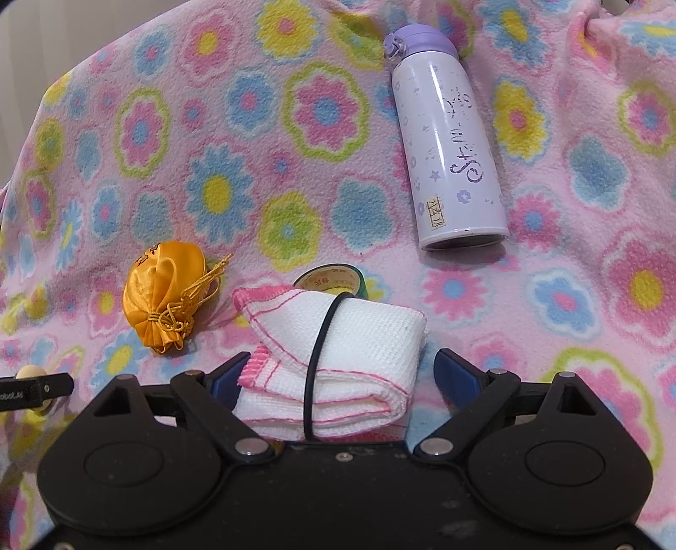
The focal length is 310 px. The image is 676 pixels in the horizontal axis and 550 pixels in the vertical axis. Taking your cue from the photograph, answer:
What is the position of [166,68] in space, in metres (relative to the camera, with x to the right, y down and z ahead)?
(-0.157, -0.184, 0.196)

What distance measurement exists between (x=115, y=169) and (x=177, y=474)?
28.6 cm

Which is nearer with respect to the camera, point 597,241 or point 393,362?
point 393,362

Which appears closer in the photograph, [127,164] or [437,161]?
[437,161]

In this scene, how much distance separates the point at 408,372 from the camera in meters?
0.104

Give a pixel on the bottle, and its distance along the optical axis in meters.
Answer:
(448, 140), 0.184 meters

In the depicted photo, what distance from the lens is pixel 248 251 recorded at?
0.237 m

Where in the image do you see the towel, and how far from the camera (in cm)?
[351, 364], 10.3 cm

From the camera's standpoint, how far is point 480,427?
6.1 centimetres

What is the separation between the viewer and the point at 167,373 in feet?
0.575

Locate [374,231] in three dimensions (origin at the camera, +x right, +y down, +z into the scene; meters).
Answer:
(0.021, -0.036, 0.233)

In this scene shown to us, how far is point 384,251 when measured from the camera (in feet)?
0.753

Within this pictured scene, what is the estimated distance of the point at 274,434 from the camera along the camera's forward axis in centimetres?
10.1

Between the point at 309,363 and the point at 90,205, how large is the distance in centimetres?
28.2

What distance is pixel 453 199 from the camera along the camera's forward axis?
0.180 m

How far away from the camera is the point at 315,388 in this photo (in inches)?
4.02

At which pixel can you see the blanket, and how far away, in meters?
[592,296], 0.148 meters

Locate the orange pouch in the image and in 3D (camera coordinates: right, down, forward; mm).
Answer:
(165, 292), at (-120, 9, 186)

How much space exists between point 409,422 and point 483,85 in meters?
0.241

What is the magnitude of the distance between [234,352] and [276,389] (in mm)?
92

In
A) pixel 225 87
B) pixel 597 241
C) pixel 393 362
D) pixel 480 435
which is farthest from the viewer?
pixel 225 87

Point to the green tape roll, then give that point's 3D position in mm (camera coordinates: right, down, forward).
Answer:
[334,277], at (-7, -1, 199)
